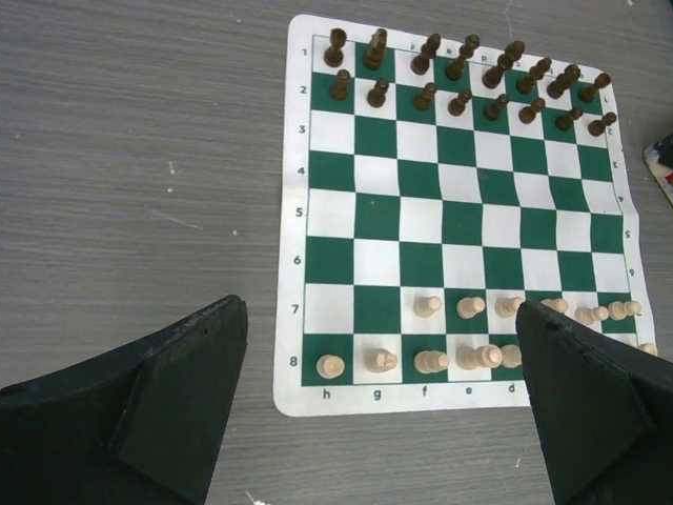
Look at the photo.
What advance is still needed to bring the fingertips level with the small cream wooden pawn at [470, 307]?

11.2 centimetres

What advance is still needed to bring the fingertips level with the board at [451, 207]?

19.4 centimetres

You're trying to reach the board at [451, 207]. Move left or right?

right

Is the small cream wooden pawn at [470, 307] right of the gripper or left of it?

right

